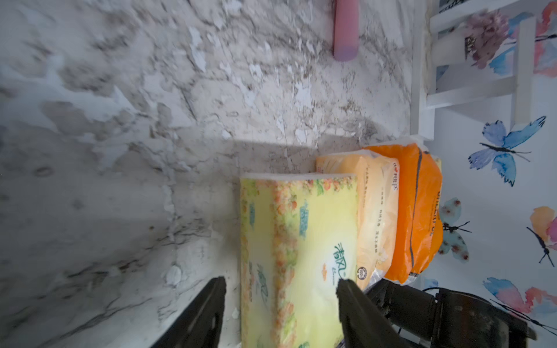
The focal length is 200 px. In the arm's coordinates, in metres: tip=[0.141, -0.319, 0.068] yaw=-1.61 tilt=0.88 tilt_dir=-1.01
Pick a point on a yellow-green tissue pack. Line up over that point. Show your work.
Yellow-green tissue pack: at (301, 256)
Going straight down, the gripper lands at: (221, 253)
Gap right in the image ≈ 0.024 m
Gap up in the image ≈ 0.006 m
Image right, in the arm's axes = (cos(yaw), sin(yaw)) = (cos(-1.61), sin(-1.61)) = (-0.039, -0.999)
Image up, in the arm's axes = (-sin(yaw), cos(yaw)) = (0.999, -0.039)
Move = gap right · image right + gap up · image up = 0.024 · (-0.039, -0.999) + 0.006 · (0.999, -0.039) = (0.005, -0.024) m
Goal = tip + move = (0.141, -0.319) + (0.005, -0.024) = (0.146, -0.343) m
Length of the move = √(0.005² + (-0.024)²) = 0.025 m
Already lined up (within 0.02 m)? 0.025 ≥ 0.02, so no
